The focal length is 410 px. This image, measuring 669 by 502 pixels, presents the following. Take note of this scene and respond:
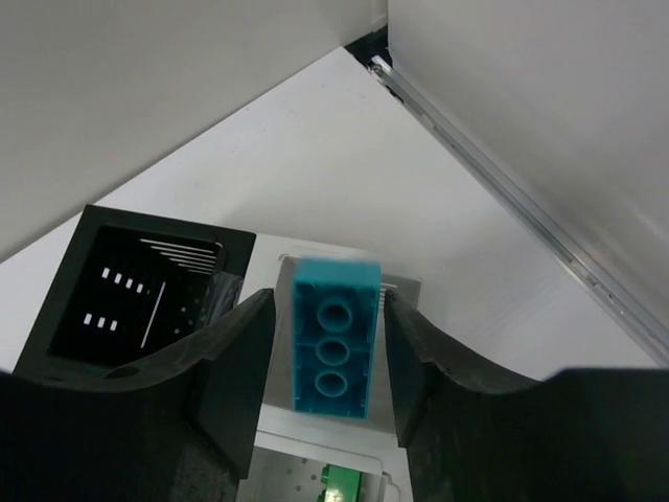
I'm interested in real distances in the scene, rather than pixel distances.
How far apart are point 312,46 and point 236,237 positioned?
27.6 cm

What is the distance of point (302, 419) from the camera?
0.627 ft

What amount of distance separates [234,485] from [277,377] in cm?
10.3

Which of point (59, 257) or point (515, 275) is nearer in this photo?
point (515, 275)

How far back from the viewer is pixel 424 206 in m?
0.364

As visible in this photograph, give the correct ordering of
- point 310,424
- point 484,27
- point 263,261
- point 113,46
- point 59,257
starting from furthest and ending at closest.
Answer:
1. point 59,257
2. point 484,27
3. point 113,46
4. point 263,261
5. point 310,424

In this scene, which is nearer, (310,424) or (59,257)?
(310,424)

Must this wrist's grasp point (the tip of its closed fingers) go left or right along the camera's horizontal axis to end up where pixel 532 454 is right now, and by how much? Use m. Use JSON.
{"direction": "right", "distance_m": 0.025}

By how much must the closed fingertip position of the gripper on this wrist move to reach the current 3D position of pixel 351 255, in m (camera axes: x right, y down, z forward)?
(0.010, -0.015, 0.068)

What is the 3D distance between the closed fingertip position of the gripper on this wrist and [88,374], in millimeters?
144

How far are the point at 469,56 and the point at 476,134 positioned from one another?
82 mm

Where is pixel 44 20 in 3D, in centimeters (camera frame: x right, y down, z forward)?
(-19.2, -14.6, 26.1)

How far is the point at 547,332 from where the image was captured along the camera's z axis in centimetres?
32.0

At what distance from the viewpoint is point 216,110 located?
1.322 ft

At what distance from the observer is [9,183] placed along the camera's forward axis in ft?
1.093

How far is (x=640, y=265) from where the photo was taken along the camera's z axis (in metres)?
0.330

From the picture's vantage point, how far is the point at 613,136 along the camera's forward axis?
284mm

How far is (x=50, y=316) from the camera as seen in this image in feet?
0.719

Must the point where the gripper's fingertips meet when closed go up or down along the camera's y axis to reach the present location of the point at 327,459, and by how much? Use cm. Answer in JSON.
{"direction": "down", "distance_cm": 7.6}

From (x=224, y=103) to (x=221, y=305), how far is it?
0.855 ft

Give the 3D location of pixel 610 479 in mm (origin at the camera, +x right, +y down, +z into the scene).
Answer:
(19, 17, 29)

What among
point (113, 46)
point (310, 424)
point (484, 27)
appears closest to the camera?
point (310, 424)

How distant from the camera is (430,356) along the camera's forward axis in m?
0.087

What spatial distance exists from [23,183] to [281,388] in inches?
11.91

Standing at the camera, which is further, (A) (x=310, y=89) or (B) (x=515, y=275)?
(A) (x=310, y=89)

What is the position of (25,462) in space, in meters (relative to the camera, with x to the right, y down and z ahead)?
(-0.031, 0.021, 0.040)

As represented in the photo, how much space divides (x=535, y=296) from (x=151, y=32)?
364 mm
